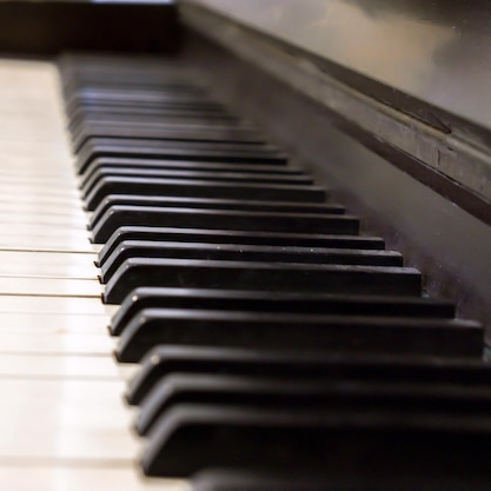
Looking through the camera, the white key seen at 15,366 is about 33.8 cm away.
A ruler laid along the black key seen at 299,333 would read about 8.6 cm.
